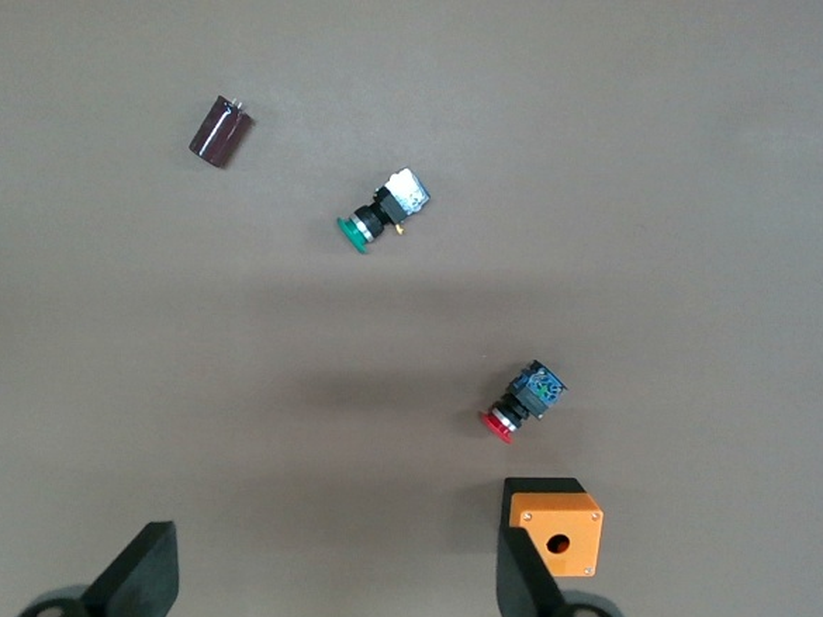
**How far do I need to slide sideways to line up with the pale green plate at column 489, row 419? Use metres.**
No pale green plate visible.

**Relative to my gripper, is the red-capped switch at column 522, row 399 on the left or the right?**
right

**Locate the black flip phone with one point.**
Not in the image.

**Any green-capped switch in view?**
Yes.

